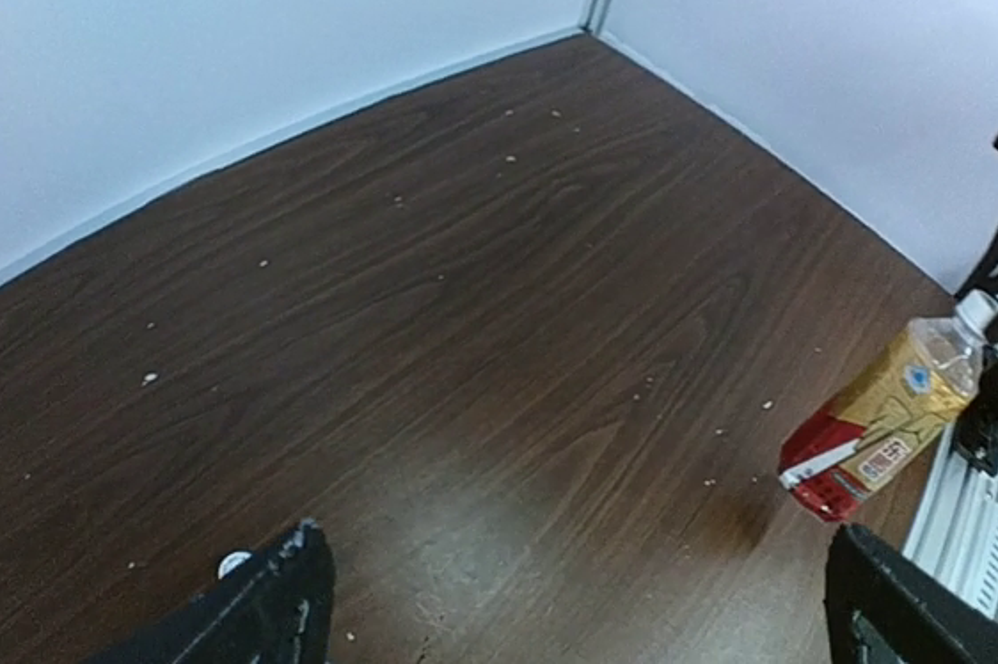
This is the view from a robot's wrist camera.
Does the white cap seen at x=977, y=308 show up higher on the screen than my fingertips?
Yes
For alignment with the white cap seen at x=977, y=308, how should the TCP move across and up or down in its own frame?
Right 232 millimeters and down 61 millimeters
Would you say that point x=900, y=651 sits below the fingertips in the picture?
Yes
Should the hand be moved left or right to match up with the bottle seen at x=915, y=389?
Right
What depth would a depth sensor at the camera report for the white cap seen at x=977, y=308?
Roughly 293 millimeters
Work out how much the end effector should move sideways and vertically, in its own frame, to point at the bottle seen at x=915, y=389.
Right 197 millimeters and down 110 millimeters
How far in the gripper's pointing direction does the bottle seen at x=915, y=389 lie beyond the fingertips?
Roughly 185 millimeters
